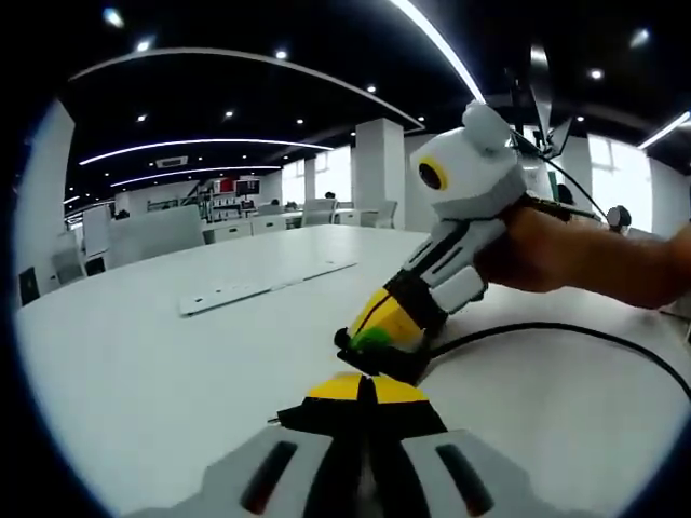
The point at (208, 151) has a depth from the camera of 4.36 m.
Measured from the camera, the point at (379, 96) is 3.01 m away.
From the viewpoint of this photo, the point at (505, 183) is 0.12 m away.
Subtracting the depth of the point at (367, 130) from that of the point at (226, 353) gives -3.91 m.
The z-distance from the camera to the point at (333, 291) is 0.29 m.
